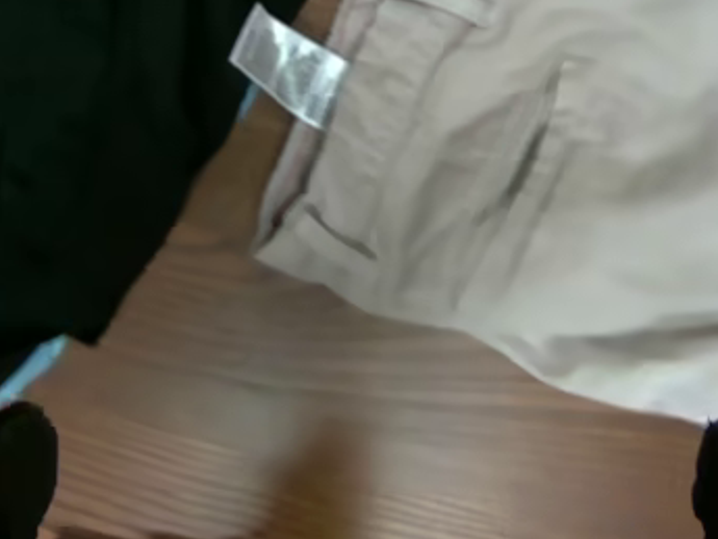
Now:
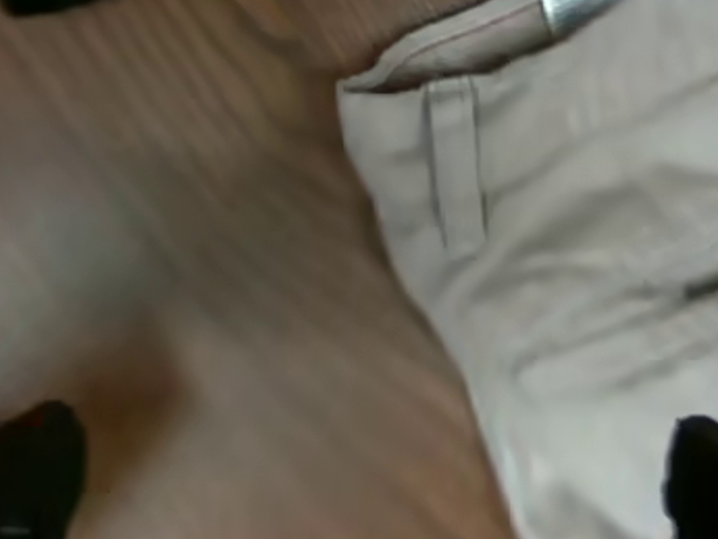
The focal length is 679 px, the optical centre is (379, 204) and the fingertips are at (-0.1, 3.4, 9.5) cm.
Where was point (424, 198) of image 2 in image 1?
[332, 268]
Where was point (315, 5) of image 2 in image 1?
[220, 213]
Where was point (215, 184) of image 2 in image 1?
[246, 333]
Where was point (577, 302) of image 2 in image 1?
[453, 250]
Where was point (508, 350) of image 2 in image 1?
[441, 301]
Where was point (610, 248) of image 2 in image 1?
[449, 207]
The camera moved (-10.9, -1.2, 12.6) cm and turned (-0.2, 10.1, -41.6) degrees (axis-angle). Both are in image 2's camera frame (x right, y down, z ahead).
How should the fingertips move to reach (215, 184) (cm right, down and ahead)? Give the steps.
In image 1: (246, 333)
Lens distortion: small
Without the rotation = (246, 333) rotated by (0.2, -10.1, 41.6) degrees = (70, 167)
Disparity in x = 70 - 215 = -145 px
Pixels from centre = 70 - 379 = -309 px
Depth = (focal length · move right - pixels from centre · move ahead) / disparity = (679 · (-10.9) - (-309) · 12.6) / (-145) = (-7401.1 - (-3893.4)) / (-145) = -3507.7 / (-145) = 24.2 cm
Right of the camera = (x - centre x) · depth / focal length = (215 - 379) · 24.2 / 679 = -5.8 cm
Down from the camera = (y - centre y) · depth / focal length = (184 - 204) · 24.2 / 679 = -0.7 cm
Offset = (right, down, depth) - fingertips = (-5.8, -0.7, 24.2) - (-0.1, 3.4, 9.5) = (-5.7, -4.1, 14.7) cm
Between the fingers? no
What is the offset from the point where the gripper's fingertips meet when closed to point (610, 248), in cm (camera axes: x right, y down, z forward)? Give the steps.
In image 1: (449, 207)
Lens distortion: small
Without the rotation = (449, 207) rotated by (0.2, -10.1, 41.6) degrees = (320, 209)
Disparity in x = 320 - 610 = -290 px
Pixels from centre = 320 - 379 = -59 px
Depth = (focal length · move right - pixels from centre · move ahead) / disparity = (679 · (-10.9) - (-59) · 12.6) / (-290) = (-7401.1 - (-743.4)) / (-290) = -6657.7 / (-290) = 23.0 cm
Right of the camera = (x - centre x) · depth / focal length = (610 - 379) · 23.0 / 679 = 7.8 cm
Down from the camera = (y - centre y) · depth / focal length = (248 - 204) · 23.0 / 679 = 1.5 cm
Offset = (right, down, depth) - fingertips = (7.8, 1.5, 23.0) - (-0.1, 3.4, 9.5) = (7.9, -1.9, 13.5) cm
Between the fingers? no
